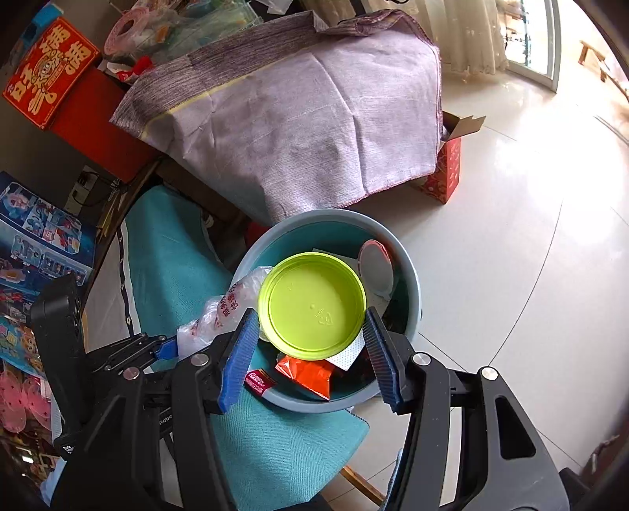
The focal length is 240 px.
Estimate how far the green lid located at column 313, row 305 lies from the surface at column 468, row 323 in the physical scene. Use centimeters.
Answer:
57.5
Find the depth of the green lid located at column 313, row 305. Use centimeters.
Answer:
12.8
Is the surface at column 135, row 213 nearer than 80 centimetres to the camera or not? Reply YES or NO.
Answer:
YES
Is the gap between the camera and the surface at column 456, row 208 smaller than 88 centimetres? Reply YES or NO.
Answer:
YES
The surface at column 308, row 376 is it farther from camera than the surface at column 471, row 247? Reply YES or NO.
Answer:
NO
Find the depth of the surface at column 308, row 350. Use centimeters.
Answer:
12.1
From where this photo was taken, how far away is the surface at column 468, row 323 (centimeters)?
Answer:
50.8
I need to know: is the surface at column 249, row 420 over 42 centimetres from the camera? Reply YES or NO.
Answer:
NO
